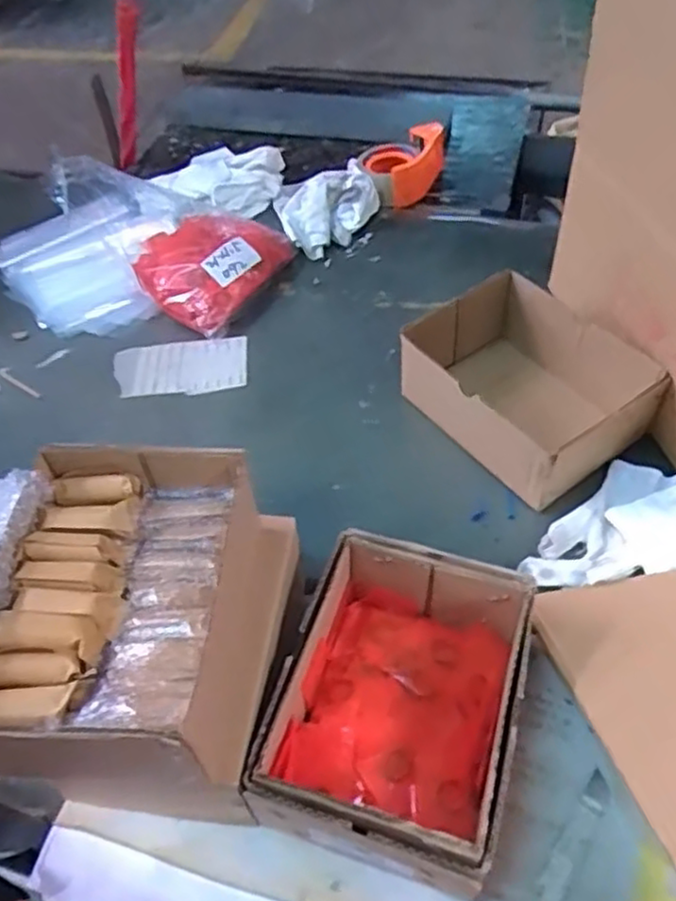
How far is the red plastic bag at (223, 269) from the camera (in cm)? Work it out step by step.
Opposite edges: (256, 222), (165, 314)
Actual size ≈ 16.5 cm
Size in the image = √((256 - 165)² + (314 - 222)²) = 129 px
Focal length ≈ 710 px
Distance from the camera = focal length × actual size / size in the image = 710 × 16.5 / 129 = 90.8 cm
